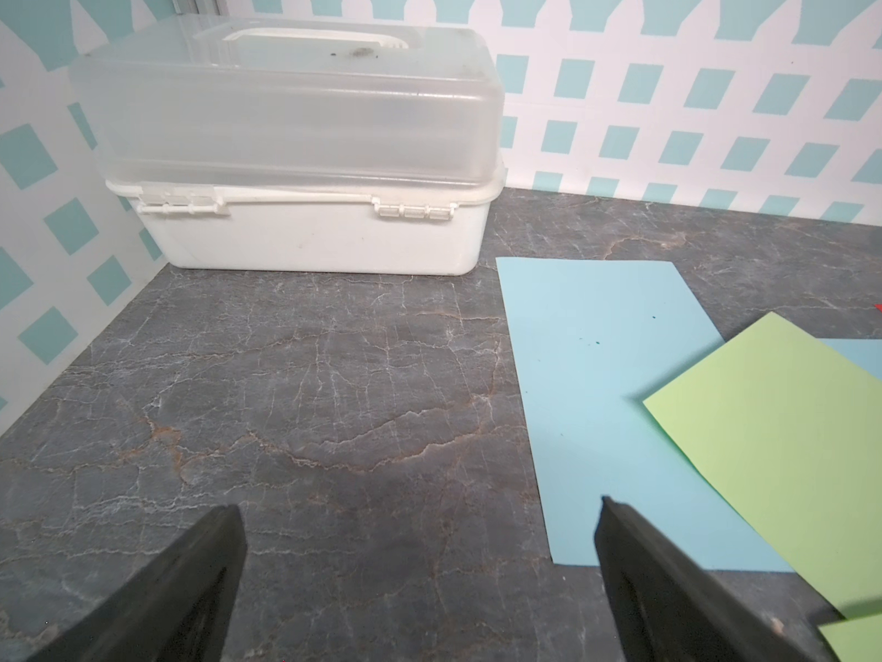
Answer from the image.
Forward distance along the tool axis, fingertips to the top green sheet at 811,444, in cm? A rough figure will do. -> 9
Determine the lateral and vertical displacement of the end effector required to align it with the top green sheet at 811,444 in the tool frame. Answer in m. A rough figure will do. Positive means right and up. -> [0.22, -0.06]
